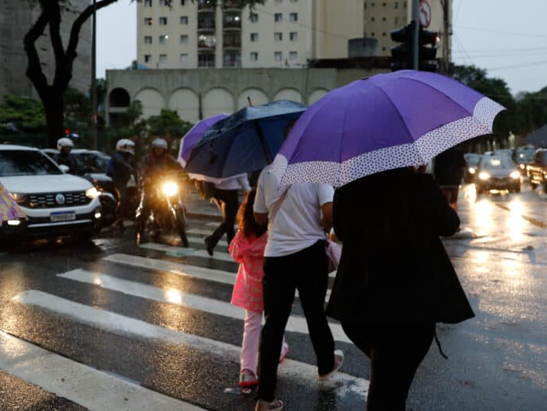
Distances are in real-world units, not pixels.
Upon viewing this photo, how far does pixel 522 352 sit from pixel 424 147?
11.1ft

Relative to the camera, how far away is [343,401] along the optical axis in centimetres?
439

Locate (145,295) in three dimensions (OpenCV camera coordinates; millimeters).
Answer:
(-1533, 1074, 7755)

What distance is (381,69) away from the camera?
202ft

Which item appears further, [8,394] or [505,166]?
[505,166]

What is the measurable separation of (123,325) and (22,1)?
69.9 meters

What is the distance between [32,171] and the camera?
38.7ft

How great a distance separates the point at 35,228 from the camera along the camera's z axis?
10641mm

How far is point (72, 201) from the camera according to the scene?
36.8 feet

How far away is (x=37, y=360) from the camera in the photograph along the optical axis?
5.35 metres

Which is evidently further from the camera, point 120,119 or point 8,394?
point 120,119

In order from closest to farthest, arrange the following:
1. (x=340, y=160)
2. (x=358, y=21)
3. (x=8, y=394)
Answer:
1. (x=340, y=160)
2. (x=8, y=394)
3. (x=358, y=21)

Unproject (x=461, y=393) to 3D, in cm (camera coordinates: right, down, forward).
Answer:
(131, 131, 450)

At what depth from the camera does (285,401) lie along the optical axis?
4414 mm

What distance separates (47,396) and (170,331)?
174 centimetres

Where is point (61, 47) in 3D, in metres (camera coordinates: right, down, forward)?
(-6.37, -4.74, 19.49)

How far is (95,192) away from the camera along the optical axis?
38.5 ft

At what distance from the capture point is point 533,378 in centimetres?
479

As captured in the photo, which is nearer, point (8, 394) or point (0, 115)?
point (8, 394)

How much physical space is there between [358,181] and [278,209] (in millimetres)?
1368

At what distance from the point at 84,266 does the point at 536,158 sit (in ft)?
71.6

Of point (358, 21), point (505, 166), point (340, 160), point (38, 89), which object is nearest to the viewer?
point (340, 160)

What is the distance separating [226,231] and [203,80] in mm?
56460
